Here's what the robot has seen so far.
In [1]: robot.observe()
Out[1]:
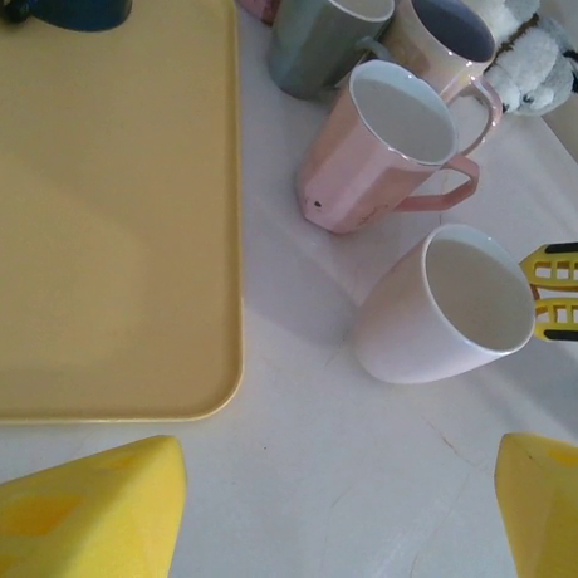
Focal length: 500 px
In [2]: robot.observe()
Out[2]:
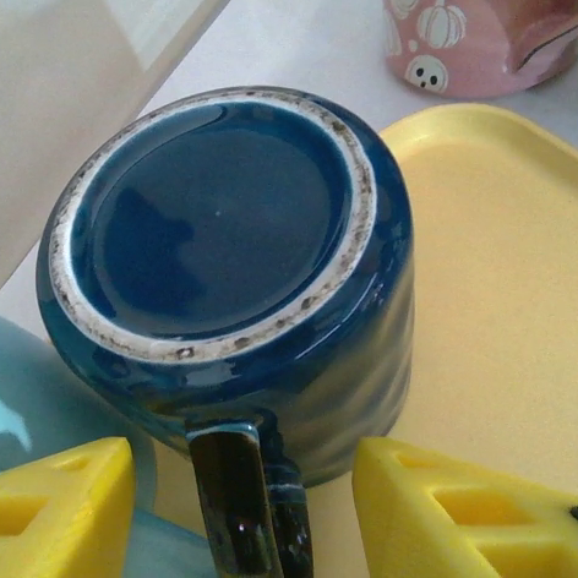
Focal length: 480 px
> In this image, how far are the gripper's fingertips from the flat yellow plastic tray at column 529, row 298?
12.0 cm
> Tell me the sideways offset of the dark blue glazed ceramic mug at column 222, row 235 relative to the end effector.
Left by 0.4 cm
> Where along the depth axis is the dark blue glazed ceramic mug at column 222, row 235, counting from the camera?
10.1 cm
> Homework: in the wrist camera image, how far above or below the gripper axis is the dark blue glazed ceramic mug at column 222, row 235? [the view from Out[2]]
Up by 3.7 cm
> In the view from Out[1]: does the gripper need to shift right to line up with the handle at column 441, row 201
Yes
